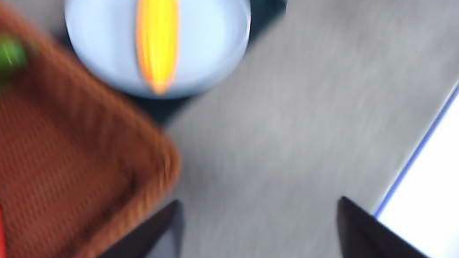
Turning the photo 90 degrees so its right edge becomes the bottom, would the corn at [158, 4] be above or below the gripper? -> above
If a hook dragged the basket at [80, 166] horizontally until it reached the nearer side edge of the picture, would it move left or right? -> left
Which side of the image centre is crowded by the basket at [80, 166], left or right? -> left
